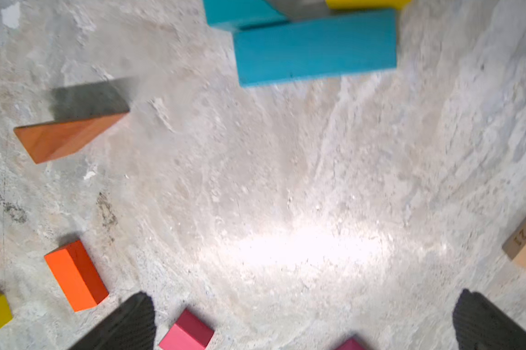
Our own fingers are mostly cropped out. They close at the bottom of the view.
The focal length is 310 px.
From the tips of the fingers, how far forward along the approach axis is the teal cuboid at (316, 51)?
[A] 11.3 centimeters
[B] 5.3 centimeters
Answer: [A] 11.3 centimeters
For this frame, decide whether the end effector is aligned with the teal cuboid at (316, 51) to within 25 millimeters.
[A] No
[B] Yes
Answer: [A] No
